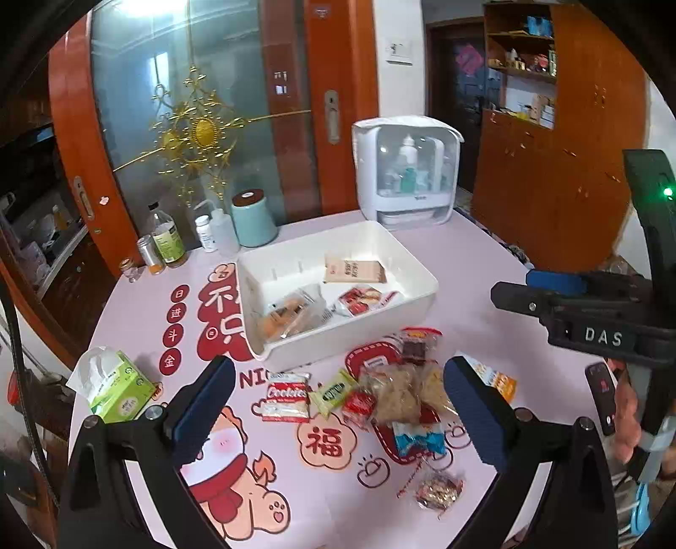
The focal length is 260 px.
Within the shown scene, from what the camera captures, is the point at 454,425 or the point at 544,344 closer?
the point at 454,425

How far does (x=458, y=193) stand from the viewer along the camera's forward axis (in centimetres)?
259.6

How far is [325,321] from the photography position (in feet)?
1.364

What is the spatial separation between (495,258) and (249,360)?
616 mm

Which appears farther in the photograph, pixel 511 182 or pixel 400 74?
pixel 511 182

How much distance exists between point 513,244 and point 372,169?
6.059 feet

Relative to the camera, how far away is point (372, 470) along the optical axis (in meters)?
0.276

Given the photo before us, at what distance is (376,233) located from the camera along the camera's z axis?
0.566m

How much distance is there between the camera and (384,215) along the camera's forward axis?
2.119ft

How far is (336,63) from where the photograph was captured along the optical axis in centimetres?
49.8

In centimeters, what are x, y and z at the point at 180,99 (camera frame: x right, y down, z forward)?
(-40.4, -48.2, 45.0)

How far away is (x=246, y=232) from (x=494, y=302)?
61.3 centimetres

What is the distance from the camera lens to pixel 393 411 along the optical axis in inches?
12.15

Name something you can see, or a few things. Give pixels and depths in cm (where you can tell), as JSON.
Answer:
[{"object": "white bin", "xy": [418, 292]}, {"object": "pink table", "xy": [473, 270], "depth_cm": 55.0}]

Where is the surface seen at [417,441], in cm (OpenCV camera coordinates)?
(10.3, 19.7, 27.5)

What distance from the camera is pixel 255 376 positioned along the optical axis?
1.295 ft

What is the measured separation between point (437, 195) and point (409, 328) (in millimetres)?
382

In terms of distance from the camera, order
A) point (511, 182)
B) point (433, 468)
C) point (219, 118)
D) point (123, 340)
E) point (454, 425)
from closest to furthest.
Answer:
1. point (433, 468)
2. point (454, 425)
3. point (123, 340)
4. point (219, 118)
5. point (511, 182)
